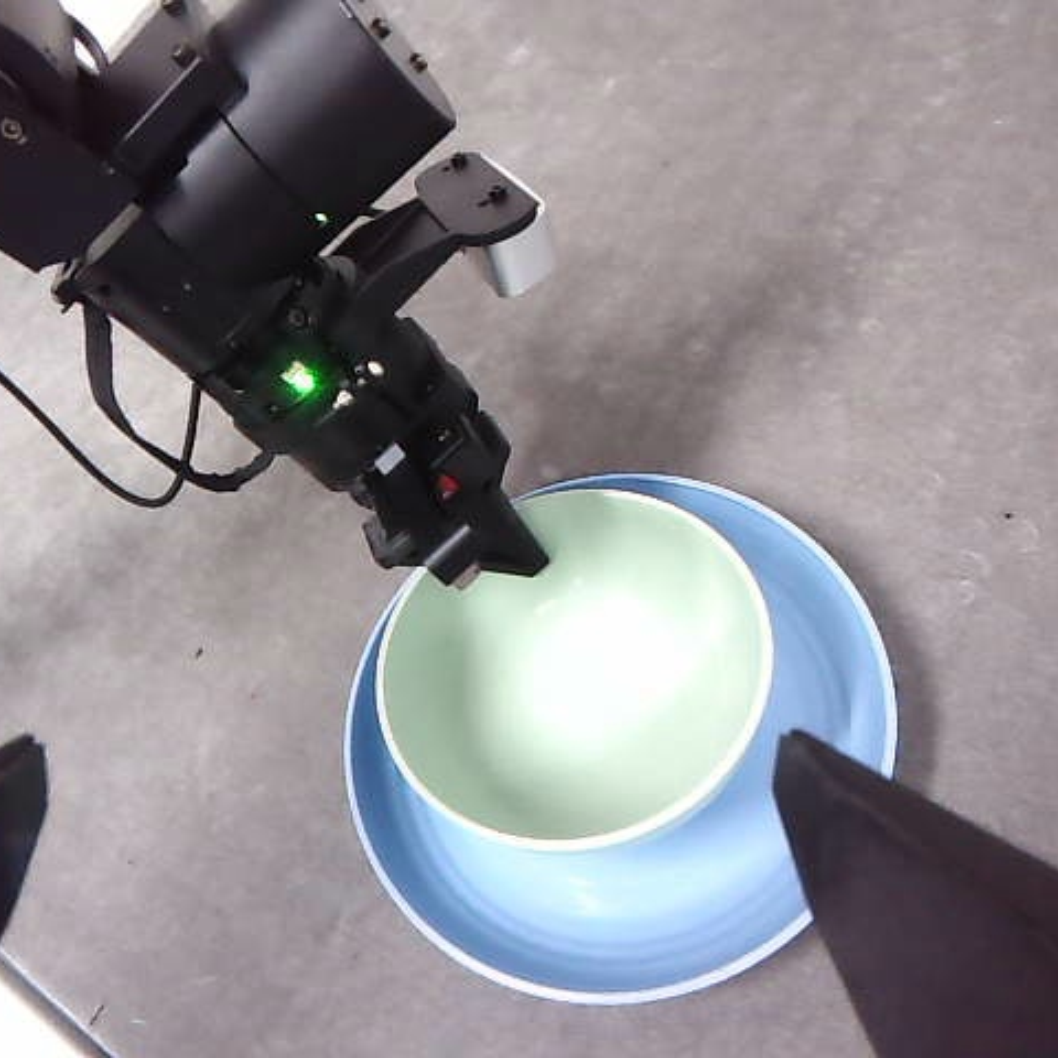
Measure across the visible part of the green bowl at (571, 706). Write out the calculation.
Physical span: about 13.2 cm
Edge pixels: (378, 671), (770, 671)
Apparent span = 770 - 378 = 392 px
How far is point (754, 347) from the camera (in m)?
0.45
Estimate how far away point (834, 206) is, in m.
0.47
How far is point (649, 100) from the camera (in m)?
0.56
